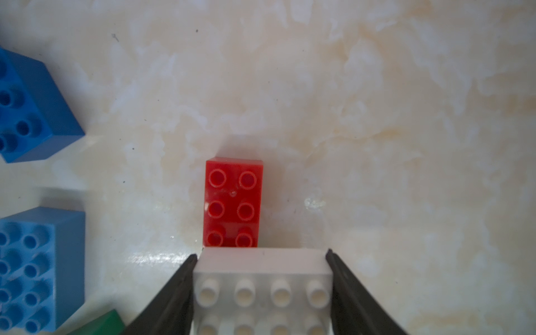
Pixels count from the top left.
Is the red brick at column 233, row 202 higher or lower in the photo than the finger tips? Higher
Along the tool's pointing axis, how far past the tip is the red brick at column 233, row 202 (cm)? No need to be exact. About 2 cm
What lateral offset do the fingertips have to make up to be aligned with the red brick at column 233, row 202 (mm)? Left: 16 mm
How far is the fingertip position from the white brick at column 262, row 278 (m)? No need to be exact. About 0.02 m
